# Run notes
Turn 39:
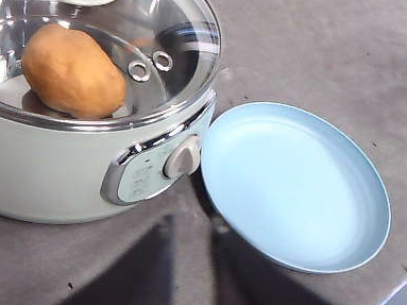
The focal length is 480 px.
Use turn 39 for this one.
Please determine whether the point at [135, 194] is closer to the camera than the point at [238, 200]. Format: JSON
{"value": true}
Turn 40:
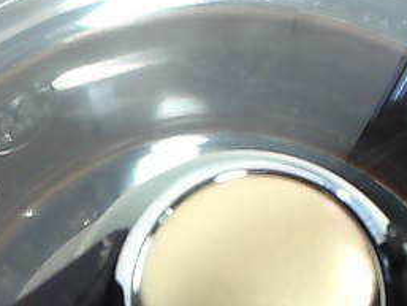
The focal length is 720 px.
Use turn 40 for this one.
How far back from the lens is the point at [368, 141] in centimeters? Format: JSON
{"value_cm": 19.7}
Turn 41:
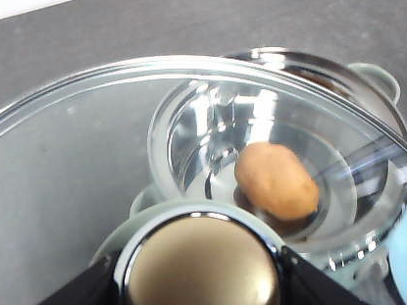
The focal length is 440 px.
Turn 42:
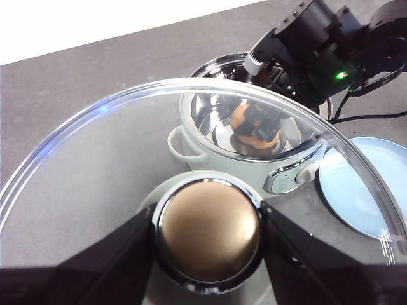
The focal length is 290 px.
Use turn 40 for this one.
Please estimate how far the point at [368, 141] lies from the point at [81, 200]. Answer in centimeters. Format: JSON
{"value_cm": 8.1}
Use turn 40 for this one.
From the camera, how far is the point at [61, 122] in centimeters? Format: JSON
{"value_cm": 19.4}
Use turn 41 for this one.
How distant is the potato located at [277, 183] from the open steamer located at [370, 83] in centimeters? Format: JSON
{"value_cm": 14.5}
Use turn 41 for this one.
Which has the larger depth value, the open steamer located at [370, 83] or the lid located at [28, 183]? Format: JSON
{"value": "lid"}
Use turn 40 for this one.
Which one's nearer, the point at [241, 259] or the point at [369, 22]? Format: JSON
{"value": "point at [241, 259]"}
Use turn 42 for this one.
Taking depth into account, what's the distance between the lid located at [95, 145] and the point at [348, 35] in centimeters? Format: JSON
{"value_cm": 48.2}
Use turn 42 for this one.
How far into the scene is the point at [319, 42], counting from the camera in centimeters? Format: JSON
{"value_cm": 31.4}
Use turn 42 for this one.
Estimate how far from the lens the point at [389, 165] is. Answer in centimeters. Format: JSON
{"value_cm": 52.6}
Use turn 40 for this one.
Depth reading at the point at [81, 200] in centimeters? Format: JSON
{"value_cm": 20.1}
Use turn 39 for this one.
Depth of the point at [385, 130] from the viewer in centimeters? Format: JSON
{"value_cm": 60.4}
